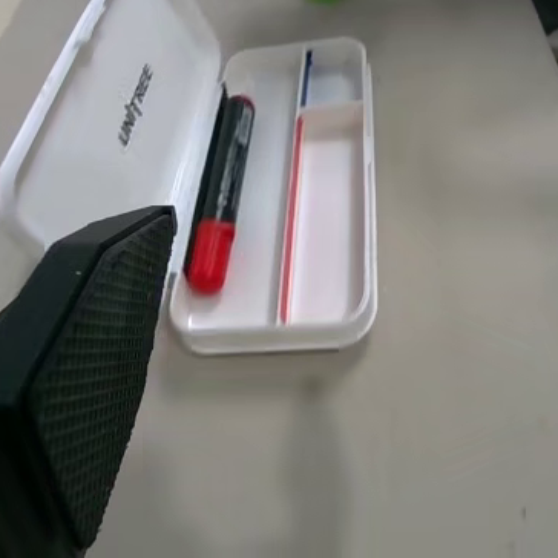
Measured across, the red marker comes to 0.6in.
